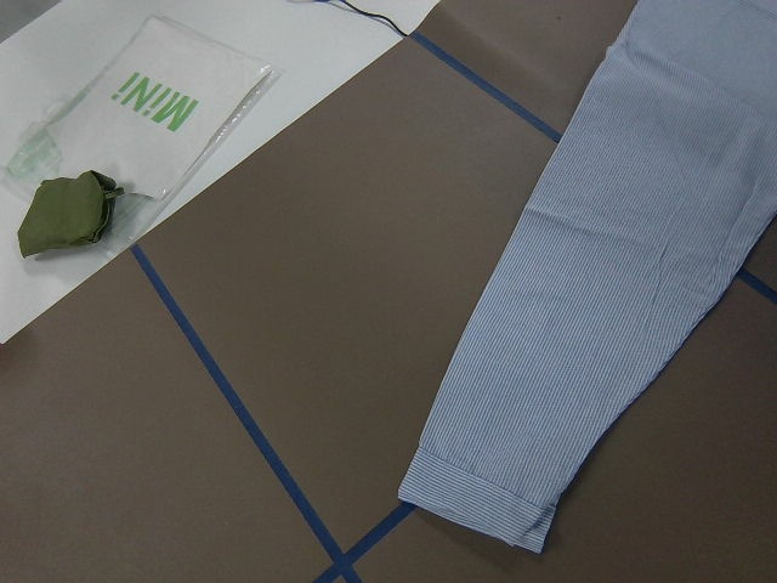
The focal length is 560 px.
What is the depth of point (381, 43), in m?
0.815
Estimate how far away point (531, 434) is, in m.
0.450
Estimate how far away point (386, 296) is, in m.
0.529
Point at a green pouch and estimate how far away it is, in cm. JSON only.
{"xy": [67, 213], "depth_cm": 74.5}
